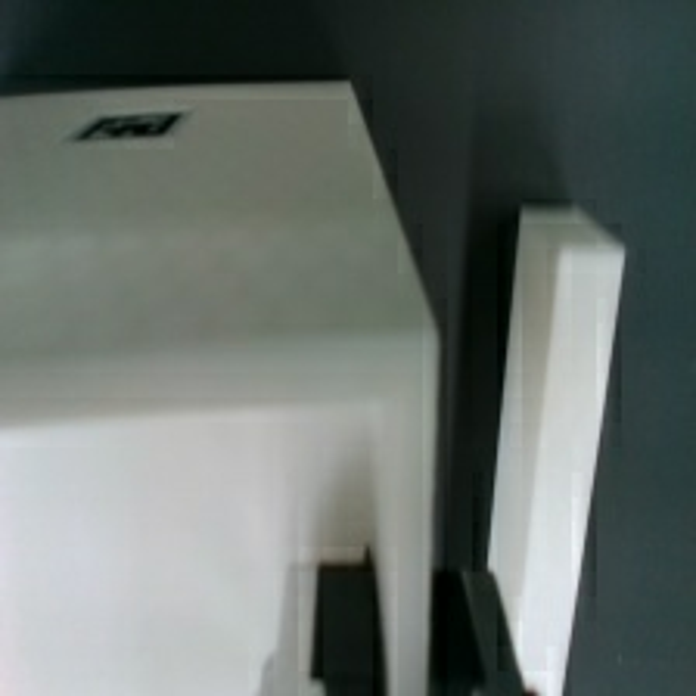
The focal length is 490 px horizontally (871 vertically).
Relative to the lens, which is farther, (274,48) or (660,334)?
(660,334)

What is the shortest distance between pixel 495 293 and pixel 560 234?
28mm

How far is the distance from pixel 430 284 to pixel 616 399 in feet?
0.27

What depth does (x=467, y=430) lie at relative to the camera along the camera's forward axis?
194 millimetres

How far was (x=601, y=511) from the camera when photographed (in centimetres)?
20.8

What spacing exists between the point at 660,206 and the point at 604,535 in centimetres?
8.0

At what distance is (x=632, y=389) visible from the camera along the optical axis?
196 millimetres

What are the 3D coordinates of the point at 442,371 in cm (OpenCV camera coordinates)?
(3.4, 0.6, 18.7)

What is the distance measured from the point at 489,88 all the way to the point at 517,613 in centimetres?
10.6

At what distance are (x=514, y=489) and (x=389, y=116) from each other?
3.51 inches

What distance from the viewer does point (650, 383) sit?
0.644 feet

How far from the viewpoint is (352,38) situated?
15.9 cm

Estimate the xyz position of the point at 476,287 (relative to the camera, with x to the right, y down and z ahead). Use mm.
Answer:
(46, -11, 181)

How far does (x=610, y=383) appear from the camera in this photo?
0.639 ft

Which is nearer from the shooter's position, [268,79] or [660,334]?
[268,79]

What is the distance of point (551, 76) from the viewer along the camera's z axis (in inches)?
6.59

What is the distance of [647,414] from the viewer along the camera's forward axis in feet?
0.65

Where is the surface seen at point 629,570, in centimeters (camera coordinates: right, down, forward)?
(12.1, 5.6, 21.6)

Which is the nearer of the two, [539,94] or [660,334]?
[539,94]

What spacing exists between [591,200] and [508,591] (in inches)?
3.43

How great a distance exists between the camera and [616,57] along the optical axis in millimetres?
168
